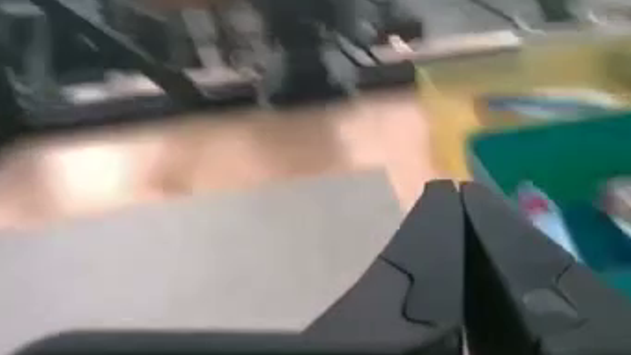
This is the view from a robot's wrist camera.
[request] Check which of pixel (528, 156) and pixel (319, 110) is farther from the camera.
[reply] Pixel (319, 110)
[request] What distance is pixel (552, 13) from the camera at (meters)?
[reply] Around 0.650 metres
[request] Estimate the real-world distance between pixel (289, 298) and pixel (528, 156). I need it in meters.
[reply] Around 0.201 metres
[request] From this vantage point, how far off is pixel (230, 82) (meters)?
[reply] Around 0.776 metres
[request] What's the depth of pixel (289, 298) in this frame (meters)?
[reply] Around 0.407 metres
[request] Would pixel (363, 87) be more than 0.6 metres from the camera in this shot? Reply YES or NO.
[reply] YES
